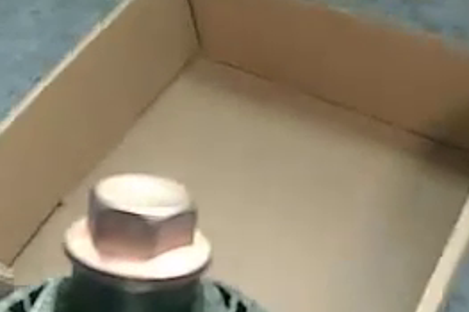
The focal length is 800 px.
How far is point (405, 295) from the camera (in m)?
0.28
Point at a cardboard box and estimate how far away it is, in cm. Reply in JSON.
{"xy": [341, 143], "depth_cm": 32.3}
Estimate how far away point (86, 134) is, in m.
0.31
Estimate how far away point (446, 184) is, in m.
0.31
